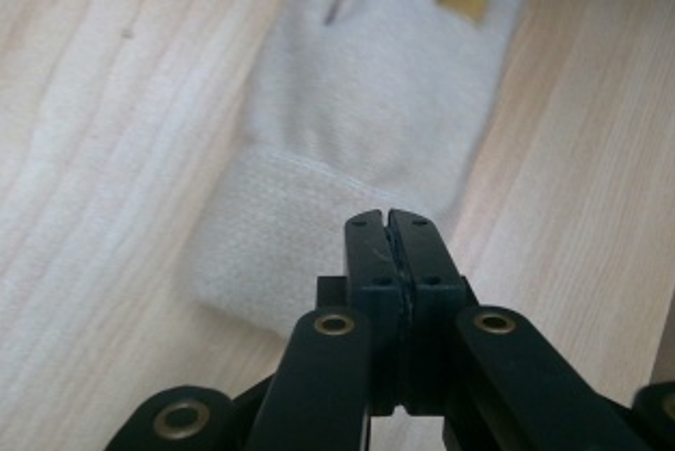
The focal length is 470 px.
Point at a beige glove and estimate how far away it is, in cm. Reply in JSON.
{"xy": [378, 74], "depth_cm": 15.6}
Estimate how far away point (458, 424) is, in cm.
8.1
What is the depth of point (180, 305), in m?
0.150
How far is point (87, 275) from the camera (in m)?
0.146
